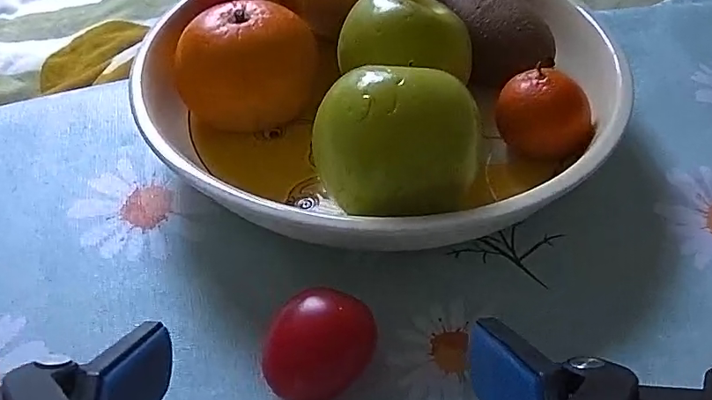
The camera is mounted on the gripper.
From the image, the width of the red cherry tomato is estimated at 3.5 centimeters.
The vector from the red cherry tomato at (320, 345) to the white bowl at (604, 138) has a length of 11.7 centimeters.
